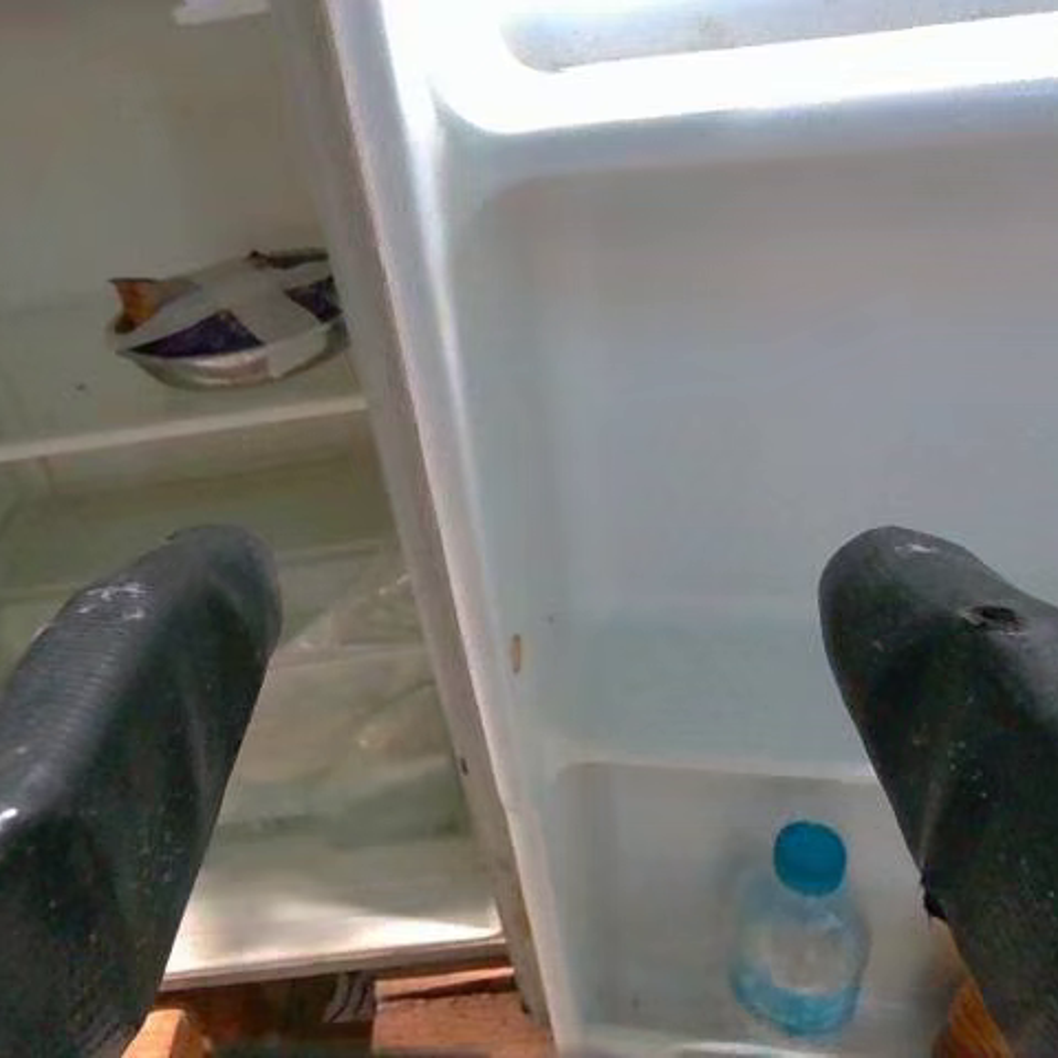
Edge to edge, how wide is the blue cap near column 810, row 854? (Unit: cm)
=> 3.1 centimeters
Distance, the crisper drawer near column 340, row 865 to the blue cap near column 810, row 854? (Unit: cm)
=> 40.5 centimeters
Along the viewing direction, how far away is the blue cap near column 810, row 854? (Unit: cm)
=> 40.9 centimeters
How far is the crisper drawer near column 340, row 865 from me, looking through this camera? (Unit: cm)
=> 69.2 centimeters
